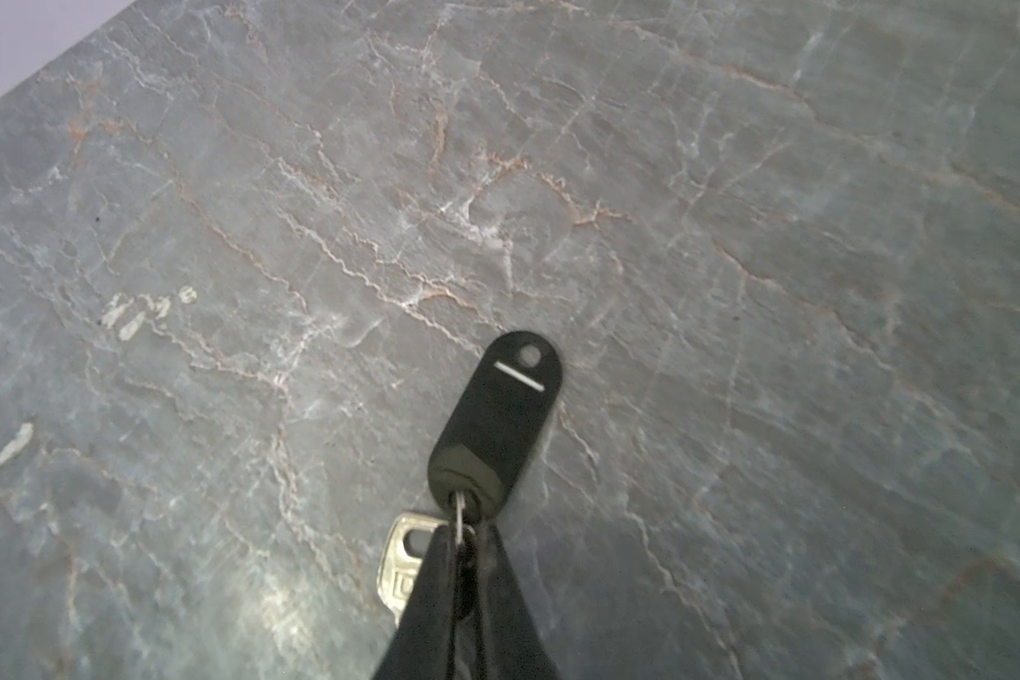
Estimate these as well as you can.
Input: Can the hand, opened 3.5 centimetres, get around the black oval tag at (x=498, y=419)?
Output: Yes.
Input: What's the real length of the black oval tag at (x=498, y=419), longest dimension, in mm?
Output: 43
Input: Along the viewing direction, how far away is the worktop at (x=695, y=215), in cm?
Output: 11.9
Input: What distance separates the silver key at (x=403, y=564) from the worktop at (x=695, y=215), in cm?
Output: 11.9
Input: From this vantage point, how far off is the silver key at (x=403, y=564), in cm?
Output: 10.1
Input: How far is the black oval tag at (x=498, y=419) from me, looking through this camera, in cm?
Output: 10.6
